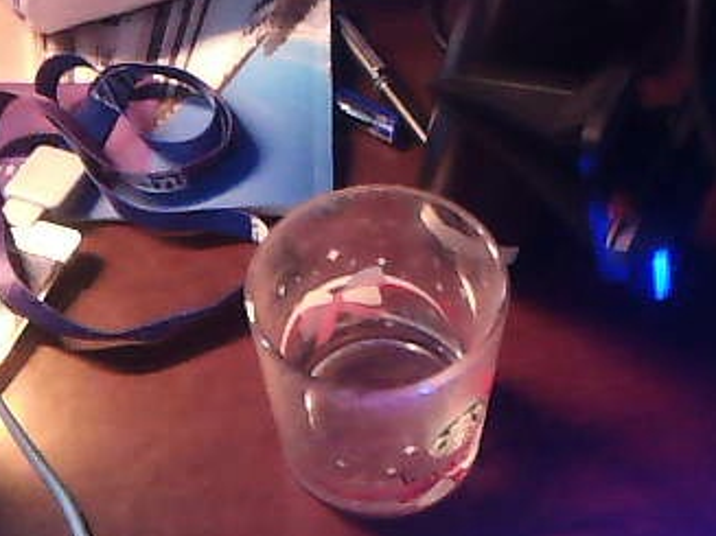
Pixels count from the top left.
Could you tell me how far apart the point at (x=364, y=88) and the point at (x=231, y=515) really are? That's roughly 21.7 centimeters.
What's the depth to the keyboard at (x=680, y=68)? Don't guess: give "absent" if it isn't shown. absent
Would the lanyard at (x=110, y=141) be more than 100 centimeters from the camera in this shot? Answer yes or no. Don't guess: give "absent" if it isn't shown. no
